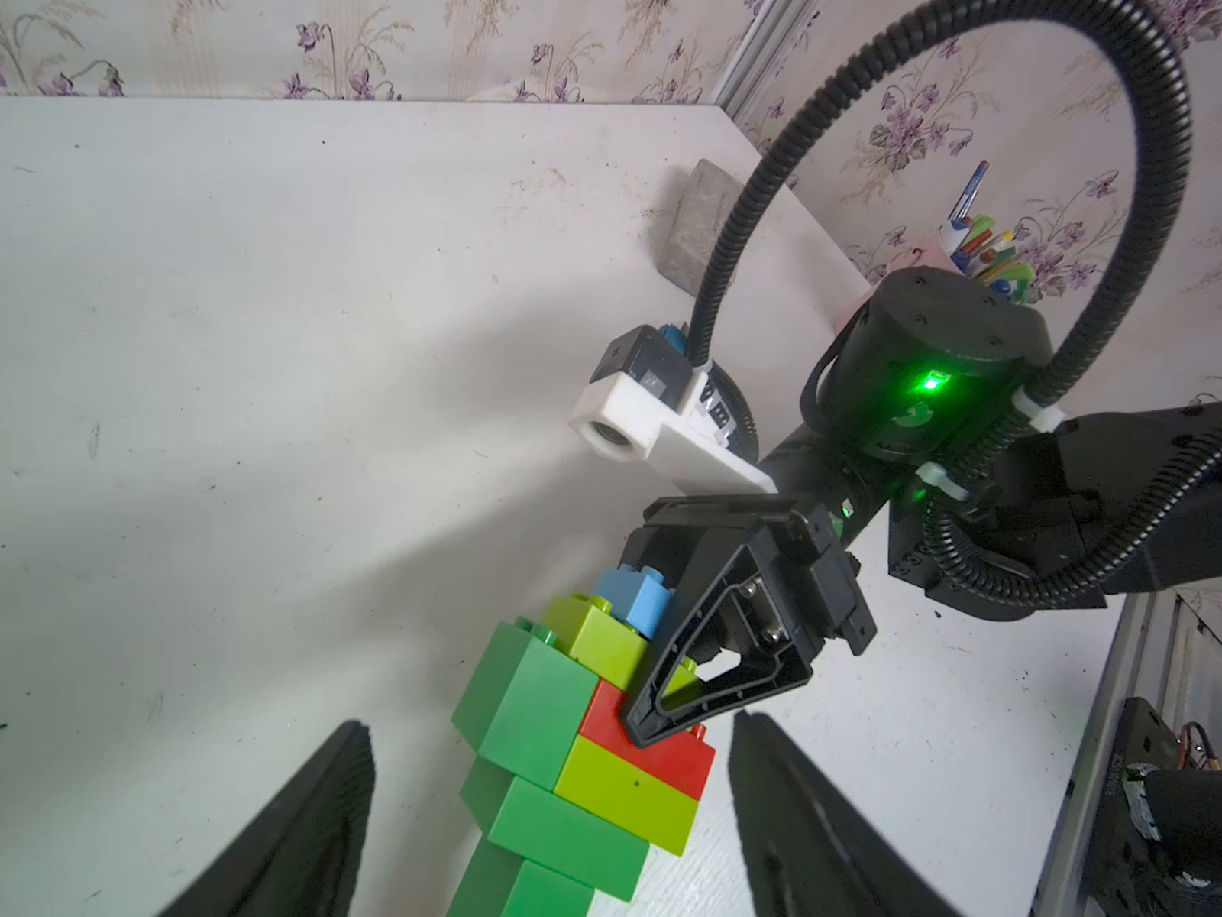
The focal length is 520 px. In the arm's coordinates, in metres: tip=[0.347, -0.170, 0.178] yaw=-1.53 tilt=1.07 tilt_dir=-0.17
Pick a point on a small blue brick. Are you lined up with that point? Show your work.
Small blue brick: at (631, 587)
Where the gripper would land if it went straight down: (426, 775)
Error right in the image ≈ 0.057 m
Error up in the image ≈ 0.057 m
Image right, in the arm's axes = (cos(yaw), sin(yaw)) = (cos(-1.53), sin(-1.53)) = (0.041, -0.999)
Image up, in the arm's axes = (-sin(yaw), cos(yaw)) = (0.999, 0.041)
Move = error right × image right + error up × image up = 0.057 × (0.041, -0.999) + 0.057 × (0.999, 0.041) = (0.059, -0.055) m
New position = tip + move = (0.347, -0.170) + (0.059, -0.055) = (0.406, -0.225) m
Distance to move = √(0.059² + (-0.055)²) = 0.081 m
Lined up (within 0.02 m)? 0.081 ≥ 0.02, so no
